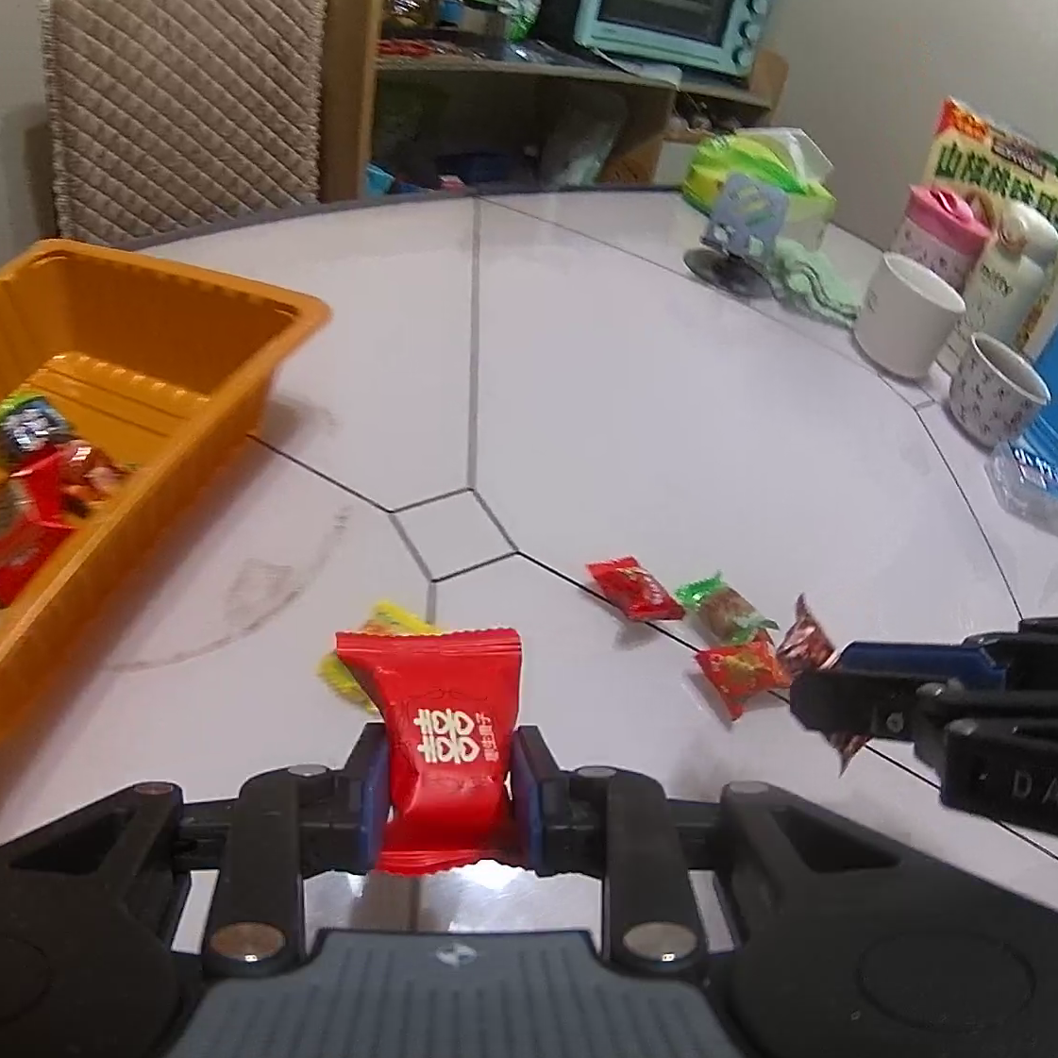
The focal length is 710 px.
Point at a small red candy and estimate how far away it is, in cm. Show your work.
Position in the image: (633, 591)
Endpoints: (602, 561), (662, 621)
Size in pixels = sqrt((662 - 602)^2 + (621 - 561)^2) = 85 px
Physical size ≈ 3.9 cm
Depth = focal length * physical size / size in pixels = 710 * 3.9 / 85 = 32.6 cm
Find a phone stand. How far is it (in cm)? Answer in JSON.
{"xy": [738, 241], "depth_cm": 51.4}
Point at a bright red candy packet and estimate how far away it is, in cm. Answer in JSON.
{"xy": [439, 727], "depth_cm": 15.0}
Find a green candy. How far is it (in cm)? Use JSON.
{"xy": [723, 614], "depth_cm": 30.0}
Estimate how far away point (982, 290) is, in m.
0.471
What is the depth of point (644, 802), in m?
0.094
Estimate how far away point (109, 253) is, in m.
0.341
